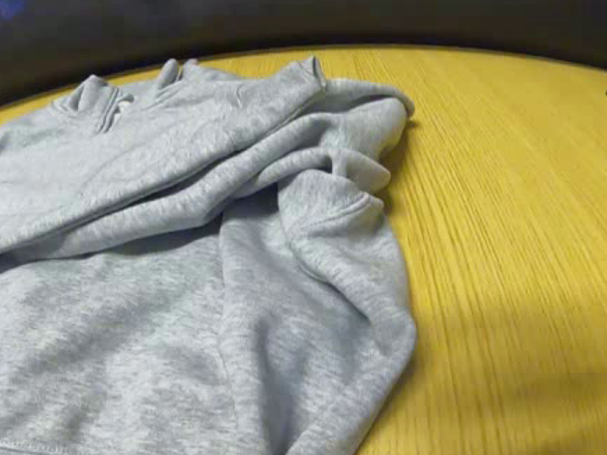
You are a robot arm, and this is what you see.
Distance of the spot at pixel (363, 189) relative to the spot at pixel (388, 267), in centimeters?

Looks like 5.3 centimeters.

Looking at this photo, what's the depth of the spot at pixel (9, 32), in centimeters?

46.9 centimeters.

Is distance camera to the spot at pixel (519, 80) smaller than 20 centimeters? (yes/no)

No

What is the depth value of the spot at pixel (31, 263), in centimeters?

About 22.7 centimeters from the camera.

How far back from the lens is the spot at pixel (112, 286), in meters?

Roughly 0.203 meters.

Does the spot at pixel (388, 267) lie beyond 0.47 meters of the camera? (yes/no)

No

